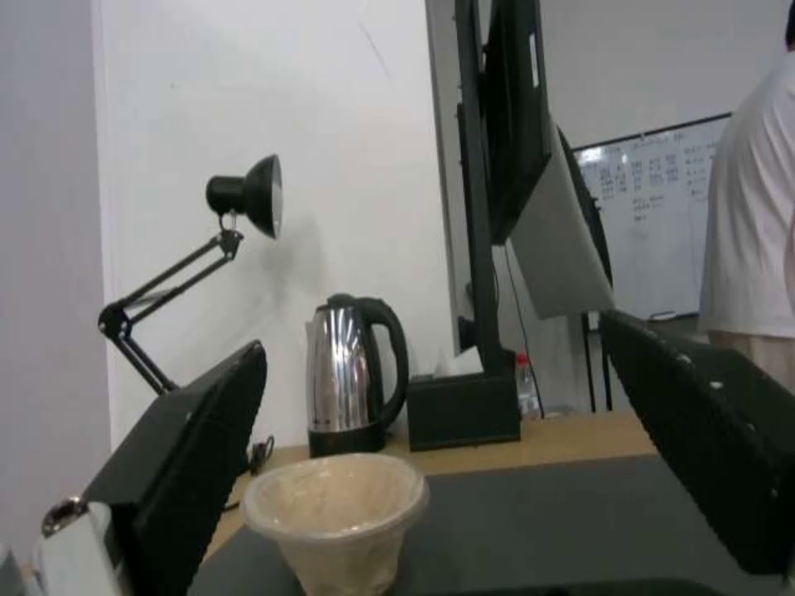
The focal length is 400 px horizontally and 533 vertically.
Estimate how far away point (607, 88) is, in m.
2.609
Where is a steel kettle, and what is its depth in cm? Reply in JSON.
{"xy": [353, 373], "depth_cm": 76.3}
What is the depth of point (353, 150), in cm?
92.4
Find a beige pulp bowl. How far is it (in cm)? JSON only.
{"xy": [335, 517], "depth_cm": 42.1}
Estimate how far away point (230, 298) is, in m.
0.964
